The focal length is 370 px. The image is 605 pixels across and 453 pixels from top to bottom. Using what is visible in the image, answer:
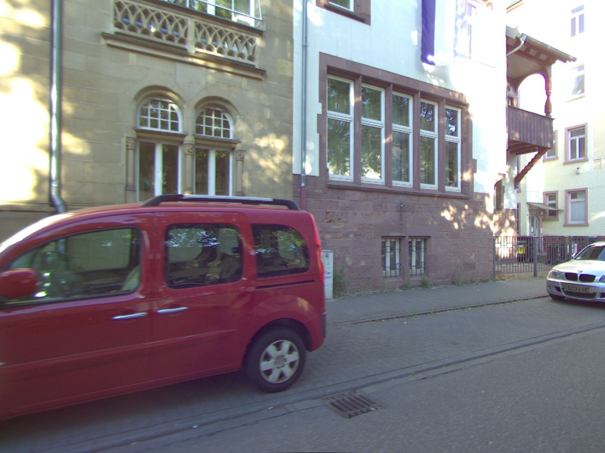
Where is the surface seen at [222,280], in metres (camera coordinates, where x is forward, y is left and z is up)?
(3.40, 0.72, -0.47)

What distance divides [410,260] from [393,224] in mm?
1252

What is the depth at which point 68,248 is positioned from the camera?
9.72ft

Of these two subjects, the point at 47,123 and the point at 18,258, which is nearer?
the point at 18,258

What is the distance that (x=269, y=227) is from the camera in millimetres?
3798

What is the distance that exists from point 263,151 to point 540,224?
24884 mm

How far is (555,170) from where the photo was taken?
80.7 feet

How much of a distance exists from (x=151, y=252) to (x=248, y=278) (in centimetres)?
87

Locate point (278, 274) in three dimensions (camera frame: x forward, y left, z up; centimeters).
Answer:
(361, 23, -44)

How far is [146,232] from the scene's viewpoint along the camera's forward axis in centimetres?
321

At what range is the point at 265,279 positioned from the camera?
363 centimetres

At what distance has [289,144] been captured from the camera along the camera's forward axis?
26.3ft

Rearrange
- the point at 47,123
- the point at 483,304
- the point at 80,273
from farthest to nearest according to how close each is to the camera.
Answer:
1. the point at 483,304
2. the point at 47,123
3. the point at 80,273

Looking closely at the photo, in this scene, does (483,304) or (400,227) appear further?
(400,227)

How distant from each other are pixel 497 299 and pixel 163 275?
25.0ft

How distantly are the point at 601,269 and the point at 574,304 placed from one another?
2.97 feet

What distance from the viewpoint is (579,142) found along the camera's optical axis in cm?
2298

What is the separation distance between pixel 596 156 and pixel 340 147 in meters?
21.6

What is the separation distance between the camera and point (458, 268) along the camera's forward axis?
1045 cm

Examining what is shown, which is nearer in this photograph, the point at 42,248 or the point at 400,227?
the point at 42,248

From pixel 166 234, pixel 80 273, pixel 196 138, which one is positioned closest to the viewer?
pixel 80 273

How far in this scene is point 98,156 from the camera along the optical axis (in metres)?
6.34

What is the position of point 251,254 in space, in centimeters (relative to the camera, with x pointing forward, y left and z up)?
(347, 47, -25)
